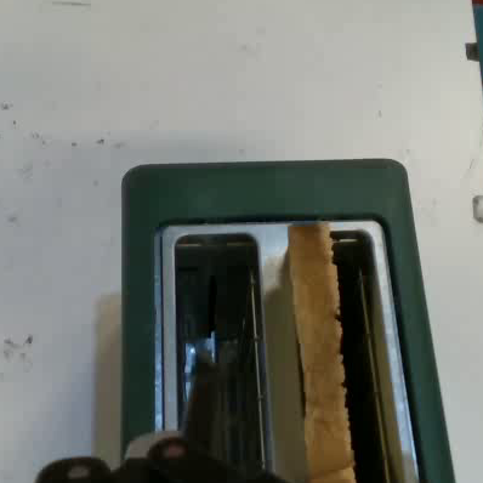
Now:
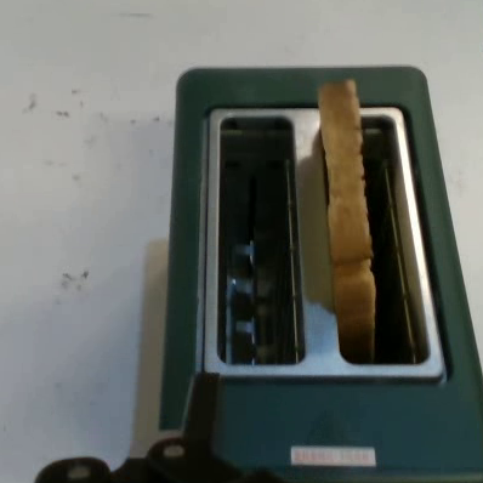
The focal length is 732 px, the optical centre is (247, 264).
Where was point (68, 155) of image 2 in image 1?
[2, 190]
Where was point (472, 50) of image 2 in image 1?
[449, 48]
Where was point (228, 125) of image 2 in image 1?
[183, 241]
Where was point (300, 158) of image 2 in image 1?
[267, 287]
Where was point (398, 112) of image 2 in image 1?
[377, 226]
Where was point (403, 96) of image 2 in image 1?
[382, 204]
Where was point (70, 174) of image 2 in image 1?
[6, 213]
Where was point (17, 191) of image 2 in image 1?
out of view
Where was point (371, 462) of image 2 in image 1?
out of view
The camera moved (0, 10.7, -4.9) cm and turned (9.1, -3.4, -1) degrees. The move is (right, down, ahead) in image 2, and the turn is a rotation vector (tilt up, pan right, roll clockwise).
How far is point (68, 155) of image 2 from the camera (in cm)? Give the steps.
Match in image 1: (2, 190)
Lens distortion: small
With the camera's turn undone = (2, 190) rotated by (-9.1, 3.4, 1) degrees = (51, 303)
Parallax in y = 303 - 155 = 148 px
Pixels from centre = 303 - 264 = 39 px
Depth = (focal length × move down - pixels from centre × move ahead) / parallax = (732 × 10.7 - 39 × (-4.9)) / 148 = (7832.4 - (-191.1)) / 148 = 8023.5 / 148 = 54.2 cm
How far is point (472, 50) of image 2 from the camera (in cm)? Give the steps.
Match in image 1: (449, 48)
Lens distortion: small
With the camera's turn undone = (449, 48) rotated by (-9.1, 3.4, 1) degrees = (492, 171)
Parallax in y = 171 - 50 = 121 px
Pixels from centre = 171 - 264 = -93 px
Depth = (focal length × move down - pixels from centre × move ahead) / parallax = (732 × 10.7 - (-93) × (-4.9)) / 121 = (7832.4 - 455.7) / 121 = 7376.7 / 121 = 61.0 cm
